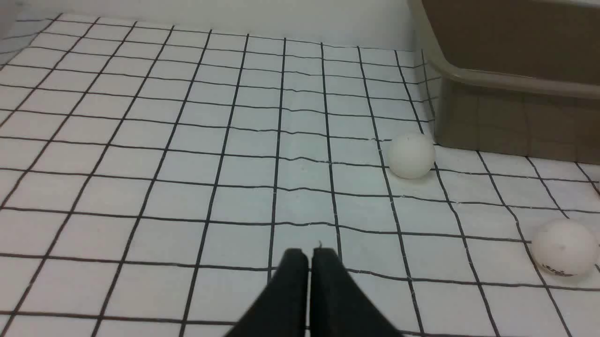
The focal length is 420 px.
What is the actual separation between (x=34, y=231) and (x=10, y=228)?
1.6 cm

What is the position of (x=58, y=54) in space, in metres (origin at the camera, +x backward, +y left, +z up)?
(-0.461, 0.264, 0.130)

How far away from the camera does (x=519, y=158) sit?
1.319ft

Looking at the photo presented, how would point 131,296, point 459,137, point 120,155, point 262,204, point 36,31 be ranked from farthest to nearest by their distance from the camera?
point 36,31 > point 459,137 > point 120,155 > point 262,204 > point 131,296

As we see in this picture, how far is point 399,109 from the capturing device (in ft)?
1.471

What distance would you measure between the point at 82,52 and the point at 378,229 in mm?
380

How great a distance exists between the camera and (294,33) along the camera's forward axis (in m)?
0.551

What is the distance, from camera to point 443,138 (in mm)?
398

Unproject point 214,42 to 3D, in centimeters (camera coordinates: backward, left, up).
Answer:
(-52.1, 10.7, 16.1)

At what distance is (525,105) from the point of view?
0.355m

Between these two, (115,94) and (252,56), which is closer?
(115,94)

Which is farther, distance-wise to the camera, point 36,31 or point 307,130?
point 36,31

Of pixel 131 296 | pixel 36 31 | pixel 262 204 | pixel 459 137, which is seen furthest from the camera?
pixel 36 31

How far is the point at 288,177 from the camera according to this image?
1.148 feet

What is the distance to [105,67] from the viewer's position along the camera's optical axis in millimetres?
453

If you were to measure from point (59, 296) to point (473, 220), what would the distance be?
0.292m

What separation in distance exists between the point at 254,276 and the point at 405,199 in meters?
0.142

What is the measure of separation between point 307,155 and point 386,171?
0.071 m

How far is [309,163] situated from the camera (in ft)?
1.202

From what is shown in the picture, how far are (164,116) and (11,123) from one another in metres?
0.126

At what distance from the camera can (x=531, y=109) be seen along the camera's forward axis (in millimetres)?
358

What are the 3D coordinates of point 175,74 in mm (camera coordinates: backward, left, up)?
(-456, 137, 107)

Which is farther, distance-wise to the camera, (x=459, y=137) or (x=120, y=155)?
(x=459, y=137)
